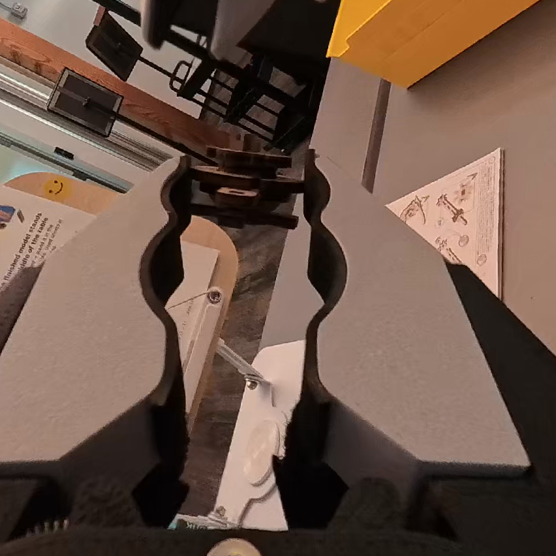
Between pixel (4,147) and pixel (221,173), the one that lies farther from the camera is pixel (4,147).
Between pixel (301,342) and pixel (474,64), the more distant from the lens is pixel (301,342).
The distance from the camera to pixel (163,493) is 38.6 cm.
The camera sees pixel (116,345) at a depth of 8.0 cm.
